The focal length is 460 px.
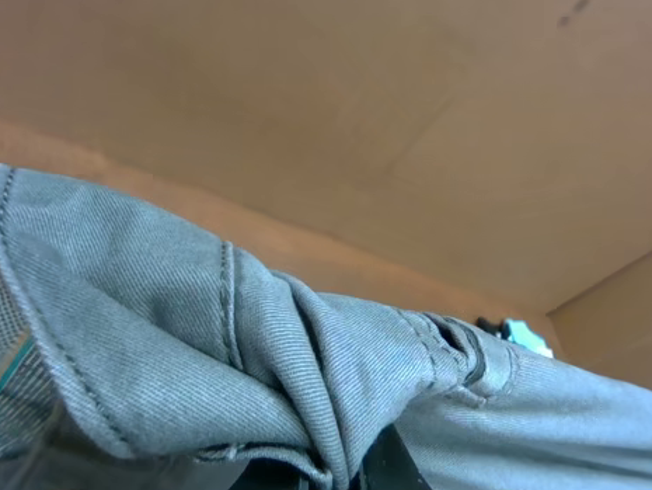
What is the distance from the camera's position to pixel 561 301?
1.149 meters

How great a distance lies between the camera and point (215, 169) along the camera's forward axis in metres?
0.786

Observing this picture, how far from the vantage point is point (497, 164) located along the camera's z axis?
79.6 centimetres

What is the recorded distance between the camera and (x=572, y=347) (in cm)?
112.6

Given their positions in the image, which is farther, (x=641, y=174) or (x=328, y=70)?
(x=641, y=174)

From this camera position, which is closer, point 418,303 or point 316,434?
point 316,434

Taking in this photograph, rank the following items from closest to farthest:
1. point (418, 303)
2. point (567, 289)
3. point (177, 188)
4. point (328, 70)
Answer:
1. point (328, 70)
2. point (177, 188)
3. point (418, 303)
4. point (567, 289)

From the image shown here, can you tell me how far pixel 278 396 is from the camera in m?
0.084

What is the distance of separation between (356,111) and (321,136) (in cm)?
7.2

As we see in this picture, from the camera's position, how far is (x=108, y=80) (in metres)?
0.653

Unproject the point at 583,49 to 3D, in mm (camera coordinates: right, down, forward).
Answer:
(367, -277, 638)

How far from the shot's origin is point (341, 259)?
35.76 inches

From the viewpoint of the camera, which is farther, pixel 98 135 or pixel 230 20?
pixel 98 135

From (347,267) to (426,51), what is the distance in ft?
1.395

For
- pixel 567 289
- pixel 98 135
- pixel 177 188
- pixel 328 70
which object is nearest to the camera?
pixel 328 70

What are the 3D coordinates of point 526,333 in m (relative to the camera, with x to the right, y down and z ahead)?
(0.472, 0.208, 1.058)

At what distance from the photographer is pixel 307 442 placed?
7.8 centimetres

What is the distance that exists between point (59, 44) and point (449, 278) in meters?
0.854

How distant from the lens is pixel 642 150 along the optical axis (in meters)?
0.784

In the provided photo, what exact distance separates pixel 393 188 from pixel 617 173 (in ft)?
1.358

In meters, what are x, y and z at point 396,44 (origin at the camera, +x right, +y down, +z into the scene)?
(0.096, -0.275, 0.622)

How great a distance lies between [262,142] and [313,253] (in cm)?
23.9
